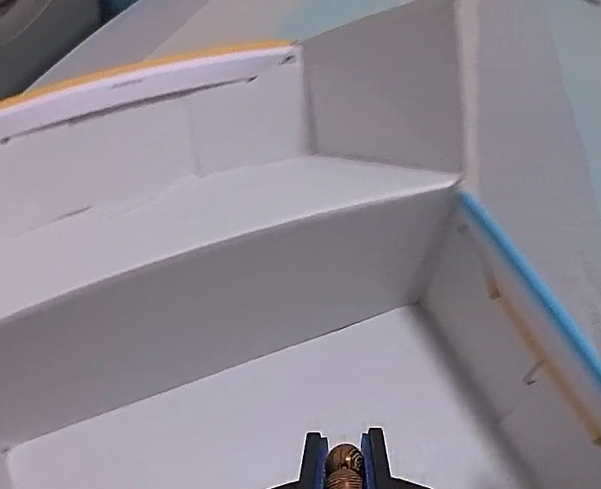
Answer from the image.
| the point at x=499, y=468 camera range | 29.7 cm |
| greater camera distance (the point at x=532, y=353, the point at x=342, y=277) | the point at x=342, y=277 |
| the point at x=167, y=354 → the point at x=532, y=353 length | 21.9 cm |
